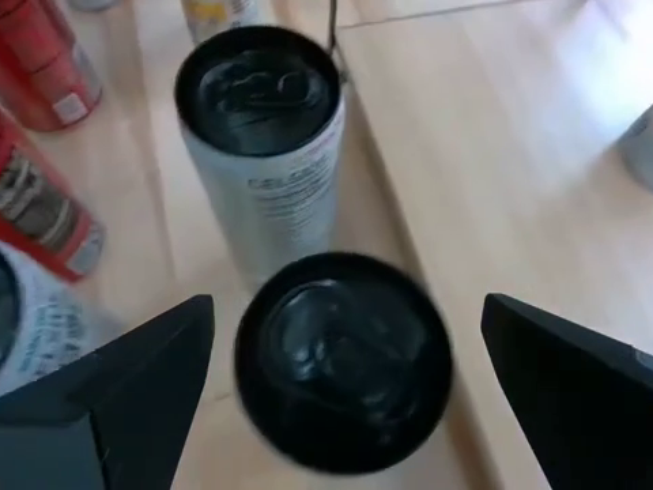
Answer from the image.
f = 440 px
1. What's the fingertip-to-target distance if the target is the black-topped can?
Approximately 0.010 m
